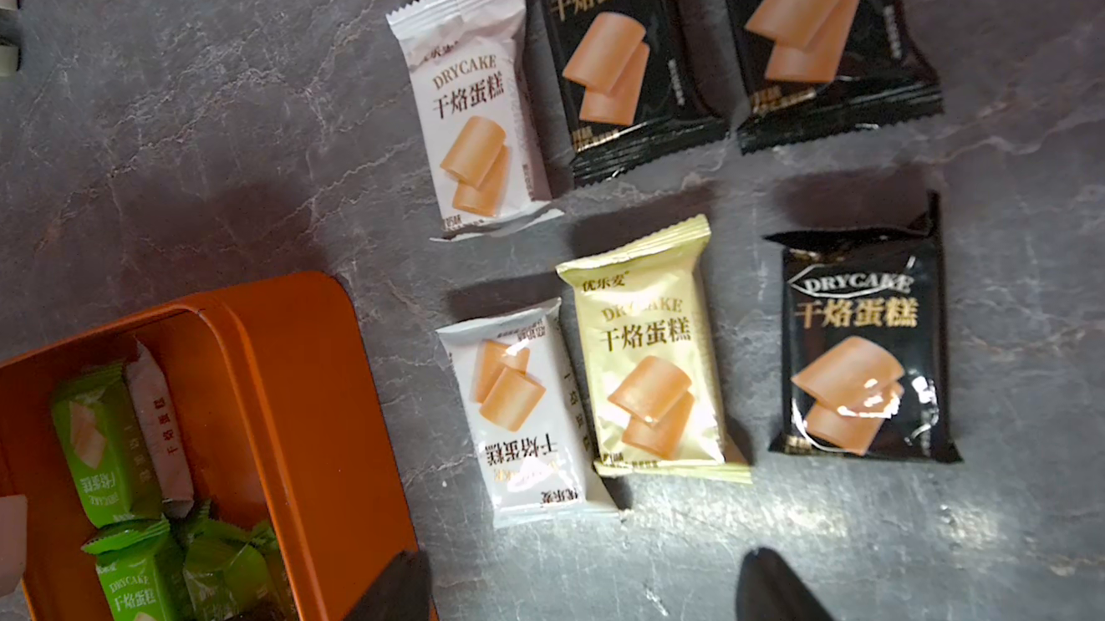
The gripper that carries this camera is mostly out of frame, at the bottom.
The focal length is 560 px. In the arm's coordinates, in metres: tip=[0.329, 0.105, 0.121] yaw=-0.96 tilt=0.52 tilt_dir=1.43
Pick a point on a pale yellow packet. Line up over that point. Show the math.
Pale yellow packet: at (639, 289)
Spot straight below the gripper: (695, 397)
Gap right in the image ≈ -0.020 m
Gap up in the image ≈ 0.032 m
Image right, in the arm's axes = (cos(yaw), sin(yaw)) = (cos(-0.96), sin(-0.96)) = (0.574, -0.819)
Image up, in the arm's axes = (-sin(yaw), cos(yaw)) = (0.819, 0.574)
Move = gap right × image right + gap up × image up = -0.020 × (0.574, -0.819) + 0.032 × (0.819, 0.574) = (0.015, 0.035) m
Goal = tip + move = (0.329, 0.105) + (0.015, 0.035) = (0.344, 0.140) m
Length of the move = √(0.015² + 0.035²) = 0.038 m
Lined up before the move (within 0.02 m)? 0.038 ≥ 0.02, so no
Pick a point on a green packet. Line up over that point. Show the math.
Green packet: at (94, 411)
Spot straight below the gripper: (695, 397)
Gap right in the image ≈ -0.288 m
Gap up in the image ≈ -0.039 m
Image right, in the arm's axes = (cos(yaw), sin(yaw)) = (cos(-0.96), sin(-0.96)) = (0.574, -0.819)
Image up, in the arm's axes = (-sin(yaw), cos(yaw)) = (0.819, 0.574)
Move = gap right × image right + gap up × image up = -0.288 × (0.574, -0.819) + (-0.039) × (0.819, 0.574) = (-0.197, 0.213) m
Goal = tip + move = (0.329, 0.105) + (-0.197, 0.213) = (0.132, 0.318) m
Length of the move = √((-0.197)² + 0.213²) = 0.290 m
Lined up before the move (within 0.02 m)? 0.290 ≥ 0.02, so no
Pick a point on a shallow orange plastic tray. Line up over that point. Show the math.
Shallow orange plastic tray: at (261, 348)
Spot straight below the gripper: (695, 397)
Gap right in the image ≈ -0.159 m
Gap up in the image ≈ 0.006 m
Image right, in the arm's axes = (cos(yaw), sin(yaw)) = (cos(-0.96), sin(-0.96)) = (0.574, -0.819)
Image up, in the arm's axes = (-sin(yaw), cos(yaw)) = (0.819, 0.574)
Move = gap right × image right + gap up × image up = -0.159 × (0.574, -0.819) + 0.006 × (0.819, 0.574) = (-0.086, 0.134) m
Goal = tip + move = (0.329, 0.105) + (-0.086, 0.134) = (0.243, 0.239) m
Length of the move = √((-0.086)² + 0.134²) = 0.159 m
Lined up before the move (within 0.02 m)? 0.159 ≥ 0.02, so no
